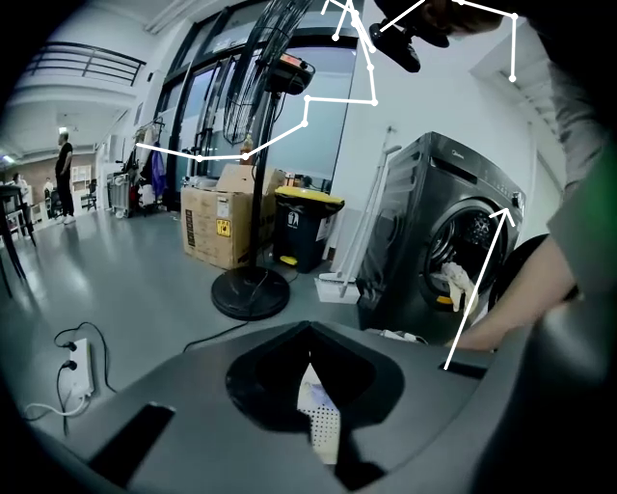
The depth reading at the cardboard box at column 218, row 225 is 75 cm.
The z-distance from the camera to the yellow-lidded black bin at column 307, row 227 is 90 cm.
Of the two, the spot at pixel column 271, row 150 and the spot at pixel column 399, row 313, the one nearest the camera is the spot at pixel column 399, row 313.
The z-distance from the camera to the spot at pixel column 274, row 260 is 112 cm.
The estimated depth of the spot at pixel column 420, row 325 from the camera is 51 cm.
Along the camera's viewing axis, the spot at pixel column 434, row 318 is 48 cm out.
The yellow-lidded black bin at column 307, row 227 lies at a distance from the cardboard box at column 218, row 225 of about 53 cm.
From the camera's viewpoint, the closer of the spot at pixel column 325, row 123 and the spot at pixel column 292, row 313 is the spot at pixel column 292, row 313.
